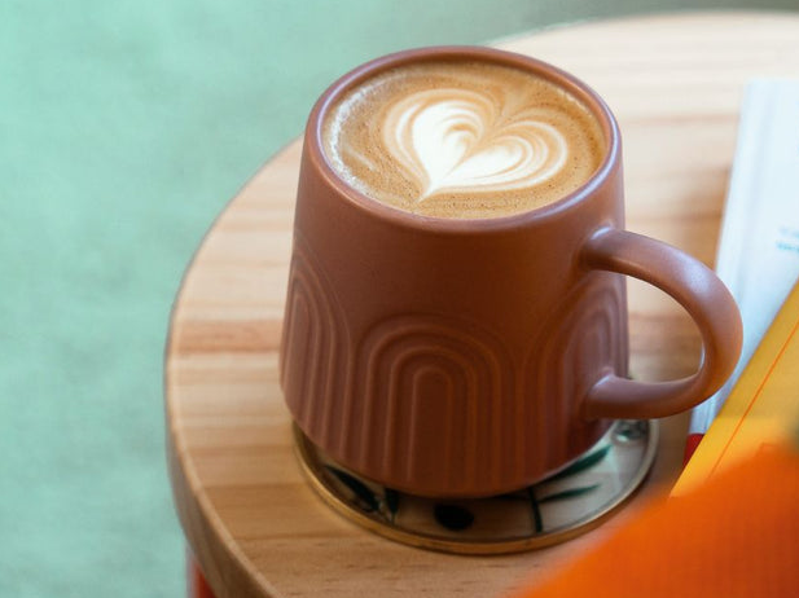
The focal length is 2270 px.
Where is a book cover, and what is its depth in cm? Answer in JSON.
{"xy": [787, 194], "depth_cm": 68.6}
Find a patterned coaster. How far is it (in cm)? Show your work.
Position in the image: (497, 513)
Edge pixels: (336, 510), (644, 479)
Span in the image = √((644 - 336)² + (510 - 479)²) = 310 px
Real span ≈ 8.2 cm
Distance from the camera = focal length · real span / span in the image = 2270 · 8.2 / 310 = 60.0 cm
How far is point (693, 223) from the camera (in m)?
0.706
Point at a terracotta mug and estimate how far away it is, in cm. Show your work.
Position in the image: (475, 295)
Edge pixels: (311, 115), (600, 435)
Span in the image = √((600 - 311)² + (435 - 115)²) = 431 px
Real span ≈ 10.7 cm
Distance from the camera = focal length · real span / span in the image = 2270 · 10.7 / 431 = 56.4 cm
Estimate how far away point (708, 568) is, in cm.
39.1
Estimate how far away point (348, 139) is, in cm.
58.0
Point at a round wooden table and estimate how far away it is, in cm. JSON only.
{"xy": [235, 335], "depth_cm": 66.7}
